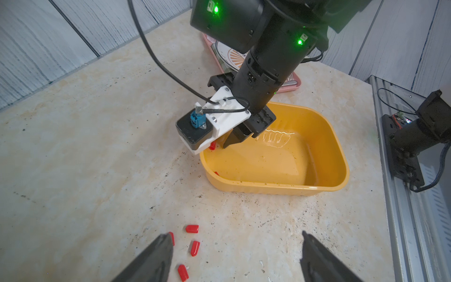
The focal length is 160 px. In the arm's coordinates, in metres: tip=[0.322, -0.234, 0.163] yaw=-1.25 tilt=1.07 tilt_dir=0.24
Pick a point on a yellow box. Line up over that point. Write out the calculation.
Yellow box: pixel (293, 161)
Spot straight below the gripper: (213, 251)
Gap right in the image ~ 0.152 m
Gap up in the image ~ 0.147 m
Image right, in the arm's axes = (cos(yaw), sin(yaw)) = (cos(-1.25), sin(-1.25)) = (0.315, -0.949)
Image up, in the arm's axes = (-sin(yaw), cos(yaw)) = (0.949, 0.315)
Move = gap right * image right + gap up * image up = 0.152 * (0.315, -0.949) + 0.147 * (0.949, 0.315) = (0.187, -0.098) m
Goal = tip + move = (0.322, -0.234) + (0.187, -0.098) = (0.509, -0.332) m
Distance to move = sqrt(0.187**2 + (-0.098)**2) = 0.211 m
Lined up to begin with (within 0.02 m)? 0.211 >= 0.02, so no
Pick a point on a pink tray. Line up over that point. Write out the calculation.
Pink tray: pixel (292, 87)
Spot straight below the gripper: (213, 251)
Gap right in the image ~ 0.196 m
Gap up in the image ~ 0.368 m
Image right, in the arm's axes = (cos(yaw), sin(yaw)) = (cos(-1.25), sin(-1.25)) = (0.315, -0.949)
Image up, in the arm's axes = (-sin(yaw), cos(yaw)) = (0.949, 0.315)
Move = gap right * image right + gap up * image up = 0.196 * (0.315, -0.949) + 0.368 * (0.949, 0.315) = (0.411, -0.070) m
Goal = tip + move = (0.322, -0.234) + (0.411, -0.070) = (0.733, -0.304) m
Distance to move = sqrt(0.411**2 + (-0.070)**2) = 0.417 m
Lined up to begin with (within 0.02 m)? 0.417 >= 0.02, so no
